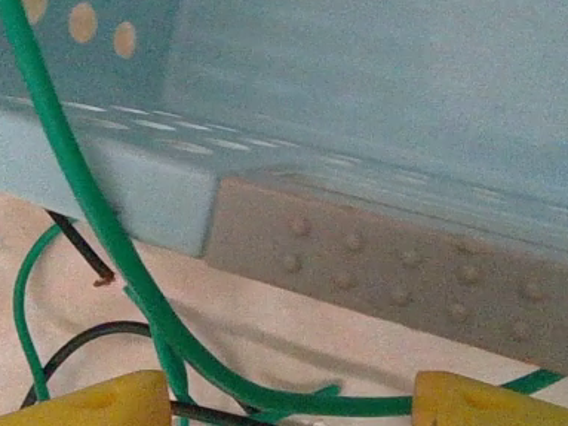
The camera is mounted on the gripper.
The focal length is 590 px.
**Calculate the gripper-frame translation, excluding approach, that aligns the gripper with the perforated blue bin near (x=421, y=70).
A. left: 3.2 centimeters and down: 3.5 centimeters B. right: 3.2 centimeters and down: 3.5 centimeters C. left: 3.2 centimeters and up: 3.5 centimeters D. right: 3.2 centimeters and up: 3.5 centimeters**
D.

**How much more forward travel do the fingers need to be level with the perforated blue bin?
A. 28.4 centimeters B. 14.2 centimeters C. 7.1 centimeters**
C.

